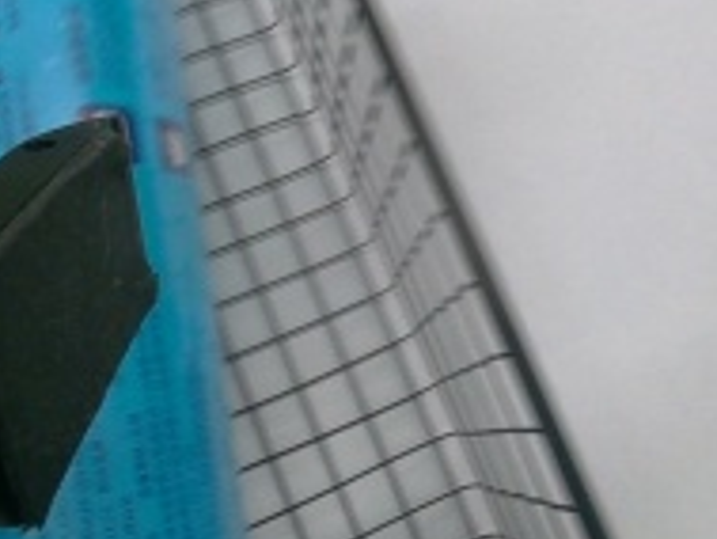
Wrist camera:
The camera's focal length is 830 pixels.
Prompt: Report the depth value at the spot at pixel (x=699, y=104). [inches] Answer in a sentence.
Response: That's 9.0 inches.

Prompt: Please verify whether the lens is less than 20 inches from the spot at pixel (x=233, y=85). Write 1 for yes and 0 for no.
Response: 1

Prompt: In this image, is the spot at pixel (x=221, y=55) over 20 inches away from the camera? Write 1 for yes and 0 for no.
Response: 0

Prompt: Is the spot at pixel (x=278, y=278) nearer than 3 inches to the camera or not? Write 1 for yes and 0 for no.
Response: 0

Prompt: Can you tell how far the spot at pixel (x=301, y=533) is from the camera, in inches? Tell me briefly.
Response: 7.7 inches from the camera.

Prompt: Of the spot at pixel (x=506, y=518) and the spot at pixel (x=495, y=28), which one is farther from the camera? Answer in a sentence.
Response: The spot at pixel (x=495, y=28) is deeper.

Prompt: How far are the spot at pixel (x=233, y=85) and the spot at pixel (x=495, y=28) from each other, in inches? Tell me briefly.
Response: Straight line: 2.9 inches.

